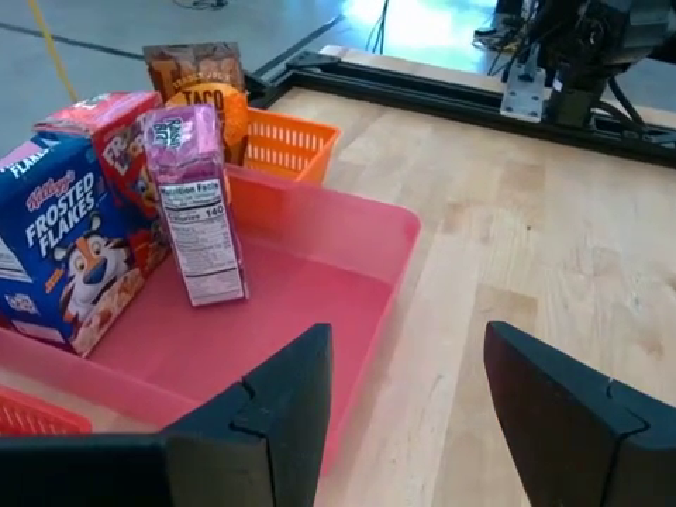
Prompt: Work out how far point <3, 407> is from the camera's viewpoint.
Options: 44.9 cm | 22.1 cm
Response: 22.1 cm

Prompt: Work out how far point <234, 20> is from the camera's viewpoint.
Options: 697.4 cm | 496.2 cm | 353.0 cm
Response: 353.0 cm

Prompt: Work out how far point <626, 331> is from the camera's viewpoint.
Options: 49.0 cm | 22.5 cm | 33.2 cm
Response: 33.2 cm

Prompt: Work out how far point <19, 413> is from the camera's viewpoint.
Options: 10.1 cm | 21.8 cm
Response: 21.8 cm

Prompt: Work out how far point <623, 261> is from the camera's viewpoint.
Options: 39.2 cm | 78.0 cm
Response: 39.2 cm

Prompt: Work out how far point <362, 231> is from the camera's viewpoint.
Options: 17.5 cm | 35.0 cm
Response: 35.0 cm

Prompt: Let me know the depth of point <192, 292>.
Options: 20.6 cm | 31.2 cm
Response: 31.2 cm

